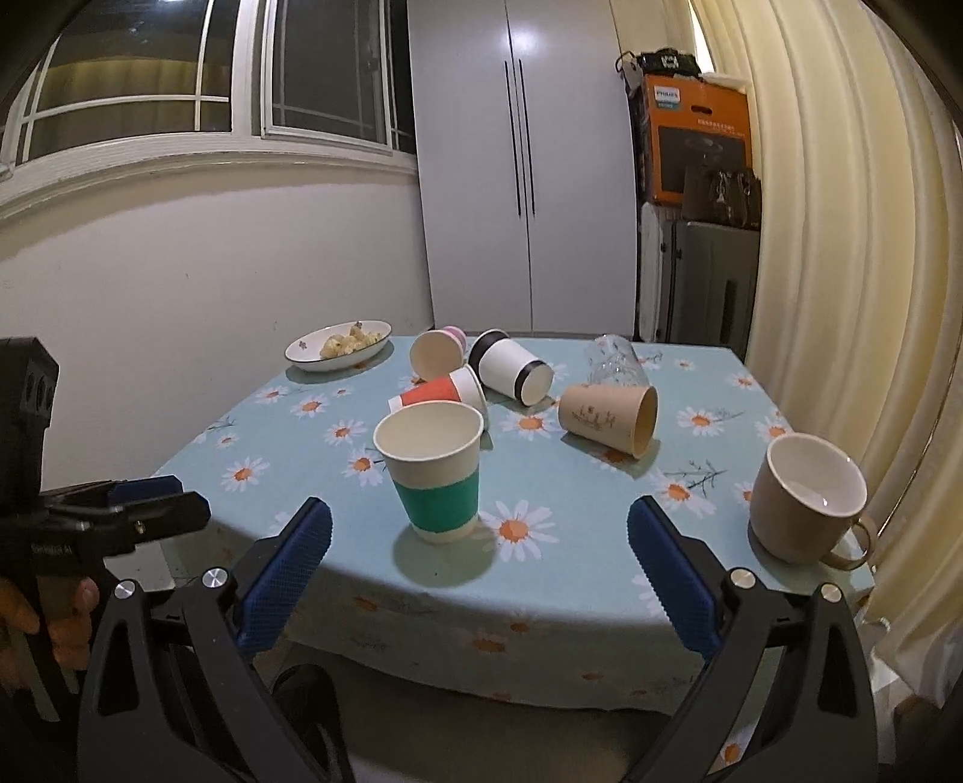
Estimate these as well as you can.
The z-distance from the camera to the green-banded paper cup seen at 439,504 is 24.3 centimeters.
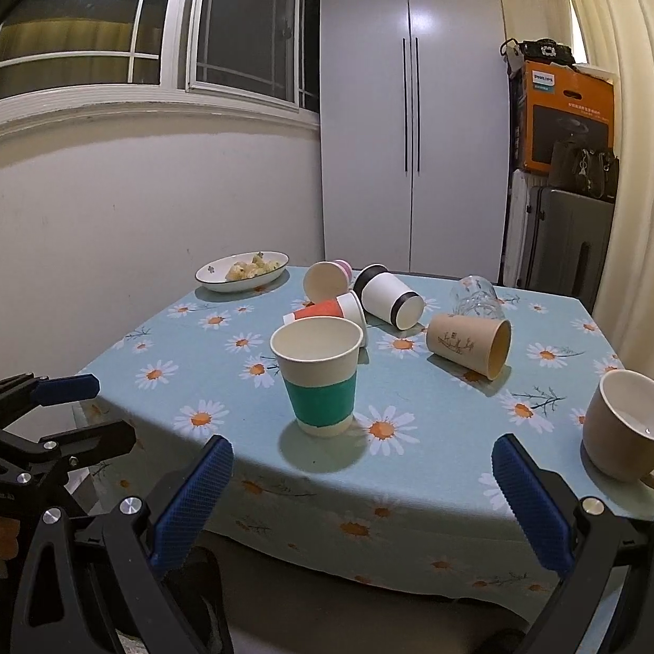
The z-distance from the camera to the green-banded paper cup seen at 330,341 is 28.7 centimeters.
